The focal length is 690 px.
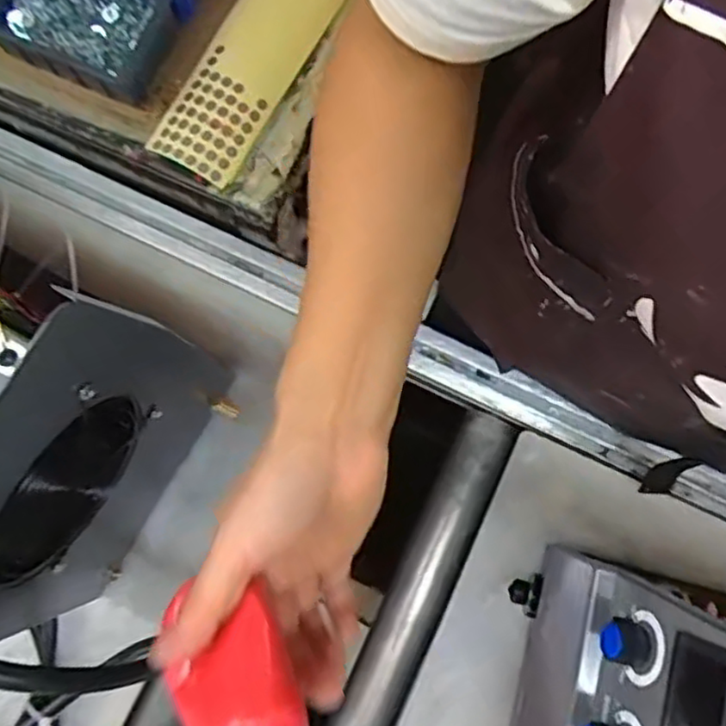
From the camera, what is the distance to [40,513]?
368 mm

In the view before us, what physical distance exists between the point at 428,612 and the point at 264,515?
31.7cm

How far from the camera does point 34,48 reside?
57.8 cm

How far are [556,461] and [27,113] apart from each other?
1.830ft

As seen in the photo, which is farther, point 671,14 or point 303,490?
point 303,490

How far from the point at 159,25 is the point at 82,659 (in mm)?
520

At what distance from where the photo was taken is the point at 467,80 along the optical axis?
349 mm

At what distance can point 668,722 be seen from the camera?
1.033 feet

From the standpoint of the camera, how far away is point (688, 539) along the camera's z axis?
554mm

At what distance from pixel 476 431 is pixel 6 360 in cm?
39.6

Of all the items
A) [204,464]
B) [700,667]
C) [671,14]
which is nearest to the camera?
[671,14]

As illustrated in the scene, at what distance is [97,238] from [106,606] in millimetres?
307

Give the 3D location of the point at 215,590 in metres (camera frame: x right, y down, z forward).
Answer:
(-0.063, 0.097, 0.303)

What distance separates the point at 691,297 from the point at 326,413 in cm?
16.1

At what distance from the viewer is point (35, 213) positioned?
611mm

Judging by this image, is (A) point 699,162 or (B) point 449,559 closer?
(A) point 699,162

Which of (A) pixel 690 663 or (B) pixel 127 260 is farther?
(B) pixel 127 260

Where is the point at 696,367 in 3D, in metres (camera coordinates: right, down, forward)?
(0.126, 0.002, 0.255)

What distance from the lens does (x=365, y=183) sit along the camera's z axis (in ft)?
1.06

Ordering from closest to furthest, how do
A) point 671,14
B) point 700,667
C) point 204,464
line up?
point 671,14 → point 700,667 → point 204,464

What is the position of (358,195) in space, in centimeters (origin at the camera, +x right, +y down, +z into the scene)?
(-0.2, -8.0, 32.3)

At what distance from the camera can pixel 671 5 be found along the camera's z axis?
6.99 inches

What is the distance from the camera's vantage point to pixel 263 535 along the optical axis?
30.5 cm
